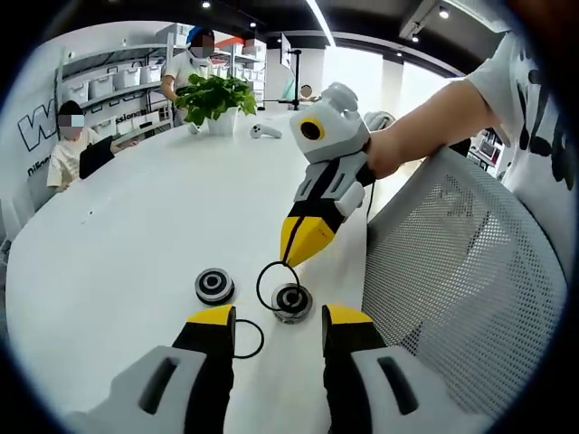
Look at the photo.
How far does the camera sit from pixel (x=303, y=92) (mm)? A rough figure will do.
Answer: 3732
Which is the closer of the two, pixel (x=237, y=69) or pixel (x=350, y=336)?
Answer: pixel (x=350, y=336)
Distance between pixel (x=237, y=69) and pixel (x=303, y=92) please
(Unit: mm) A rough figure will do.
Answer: 1709
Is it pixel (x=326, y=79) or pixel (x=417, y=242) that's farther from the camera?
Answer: pixel (x=326, y=79)
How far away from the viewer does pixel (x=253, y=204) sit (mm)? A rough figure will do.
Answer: 340
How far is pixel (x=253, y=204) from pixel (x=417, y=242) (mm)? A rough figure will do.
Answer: 272
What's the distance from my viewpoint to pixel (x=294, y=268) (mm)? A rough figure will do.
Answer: 236
